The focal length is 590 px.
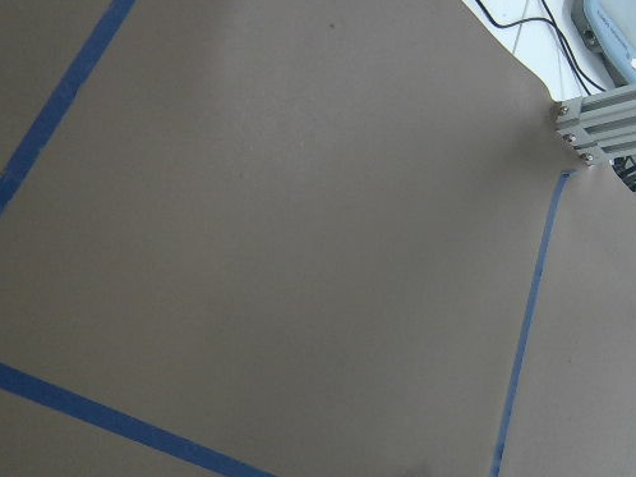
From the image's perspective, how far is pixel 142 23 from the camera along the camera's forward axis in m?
0.317

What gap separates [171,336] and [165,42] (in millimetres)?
162

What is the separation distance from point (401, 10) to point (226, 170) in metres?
0.207

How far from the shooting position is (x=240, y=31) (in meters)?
0.357

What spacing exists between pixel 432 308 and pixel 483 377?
7.3 centimetres

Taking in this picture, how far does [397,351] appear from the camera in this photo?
40.5 centimetres

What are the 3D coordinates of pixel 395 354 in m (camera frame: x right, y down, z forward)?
(0.051, 0.078, 0.403)

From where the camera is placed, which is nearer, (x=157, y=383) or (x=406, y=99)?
(x=157, y=383)

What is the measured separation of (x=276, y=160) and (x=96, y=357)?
0.510 ft

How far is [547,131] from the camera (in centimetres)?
55.6

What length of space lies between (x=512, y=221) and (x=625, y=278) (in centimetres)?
19.4

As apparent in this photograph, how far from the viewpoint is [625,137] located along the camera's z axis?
1.764 feet

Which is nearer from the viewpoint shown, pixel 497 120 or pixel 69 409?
pixel 69 409

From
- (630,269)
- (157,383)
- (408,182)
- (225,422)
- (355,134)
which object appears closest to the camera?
(157,383)

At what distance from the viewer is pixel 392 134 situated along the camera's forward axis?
431mm

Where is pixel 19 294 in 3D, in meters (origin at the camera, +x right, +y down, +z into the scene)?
(-0.137, 0.026, 0.267)

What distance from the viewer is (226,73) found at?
0.348 metres

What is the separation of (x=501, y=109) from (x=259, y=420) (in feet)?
1.103

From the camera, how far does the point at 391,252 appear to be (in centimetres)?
41.7

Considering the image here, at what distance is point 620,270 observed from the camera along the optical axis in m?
0.618

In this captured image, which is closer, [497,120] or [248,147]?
[248,147]

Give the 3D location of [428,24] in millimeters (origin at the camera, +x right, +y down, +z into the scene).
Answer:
(86, -167, 468)

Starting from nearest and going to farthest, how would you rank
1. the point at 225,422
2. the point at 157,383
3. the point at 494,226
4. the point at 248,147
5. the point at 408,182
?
the point at 157,383
the point at 225,422
the point at 248,147
the point at 408,182
the point at 494,226
